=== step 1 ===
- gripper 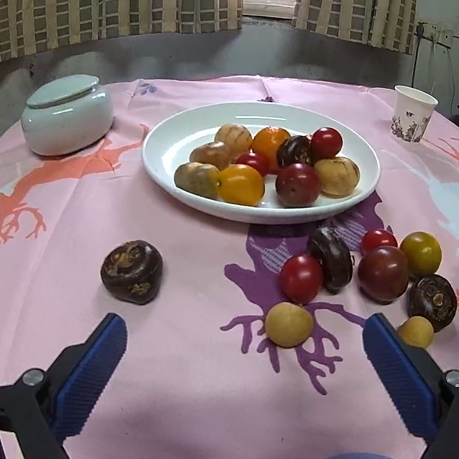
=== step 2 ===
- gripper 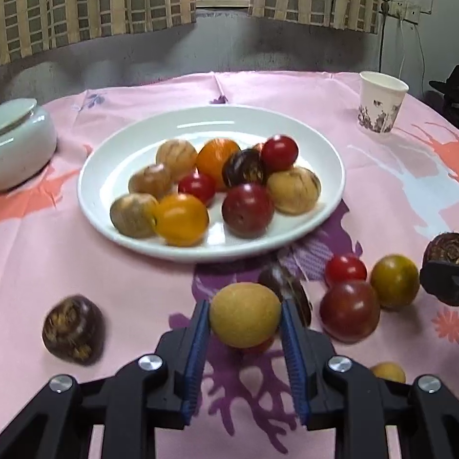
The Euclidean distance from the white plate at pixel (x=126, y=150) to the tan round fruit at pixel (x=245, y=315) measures eleven inches.
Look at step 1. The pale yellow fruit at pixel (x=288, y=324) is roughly one inch across.
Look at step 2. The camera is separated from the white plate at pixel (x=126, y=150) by twelve inches.
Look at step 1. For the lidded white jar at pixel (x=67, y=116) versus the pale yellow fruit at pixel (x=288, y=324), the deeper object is the lidded white jar.
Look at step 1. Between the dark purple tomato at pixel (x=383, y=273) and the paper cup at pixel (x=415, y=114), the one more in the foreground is the dark purple tomato.
